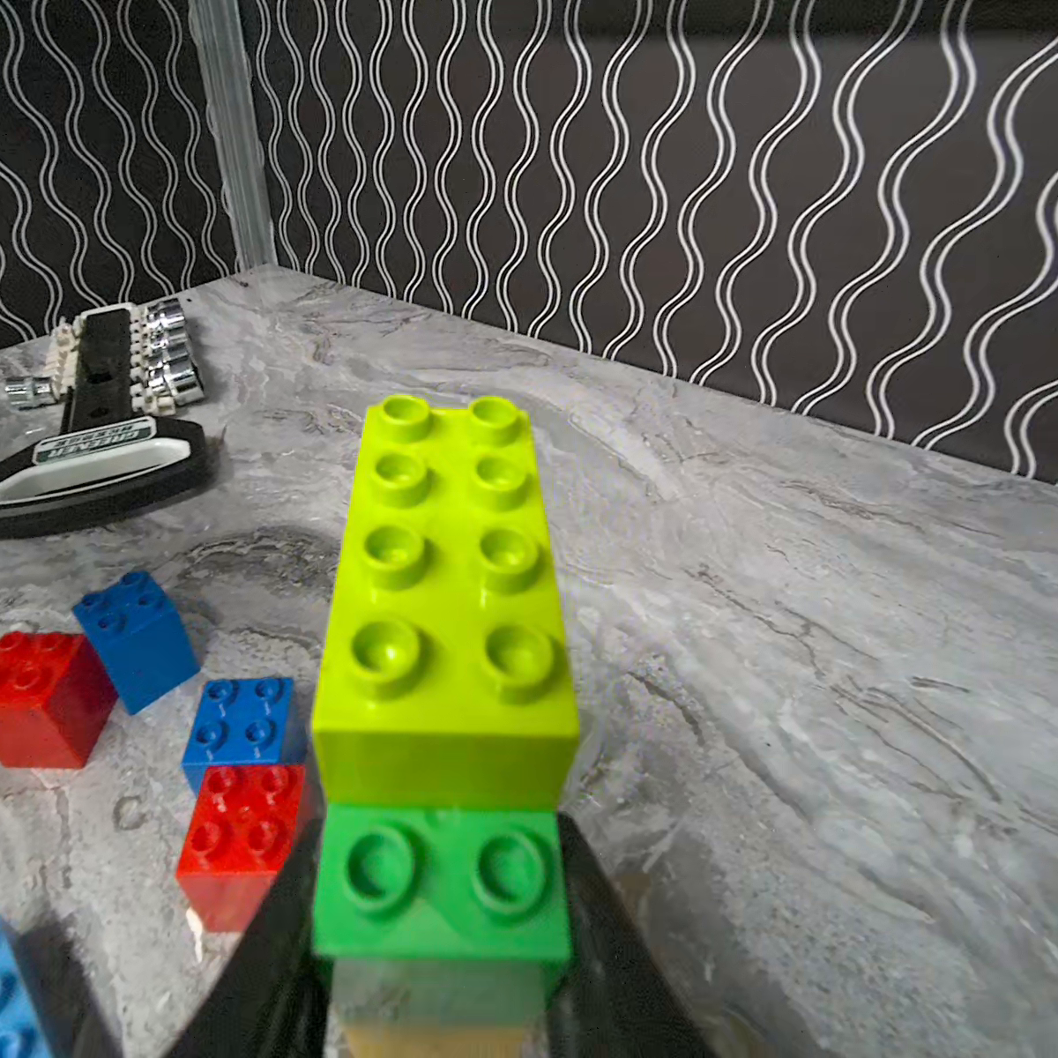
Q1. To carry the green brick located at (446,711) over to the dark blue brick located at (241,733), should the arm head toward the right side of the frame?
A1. No.

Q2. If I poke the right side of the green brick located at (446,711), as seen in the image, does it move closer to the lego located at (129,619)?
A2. Yes.

